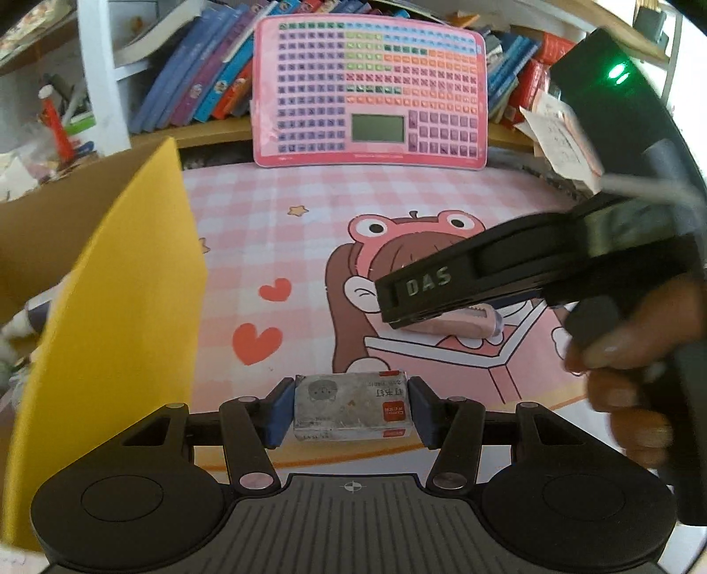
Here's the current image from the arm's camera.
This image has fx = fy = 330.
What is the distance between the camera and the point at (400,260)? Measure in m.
0.270 metres

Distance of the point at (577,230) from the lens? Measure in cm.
8.2 centimetres

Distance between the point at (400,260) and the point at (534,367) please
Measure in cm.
13.6 centimetres

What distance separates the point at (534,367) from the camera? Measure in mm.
205 millimetres

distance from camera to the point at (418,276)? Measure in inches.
4.7 inches

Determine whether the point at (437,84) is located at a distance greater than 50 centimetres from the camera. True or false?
False

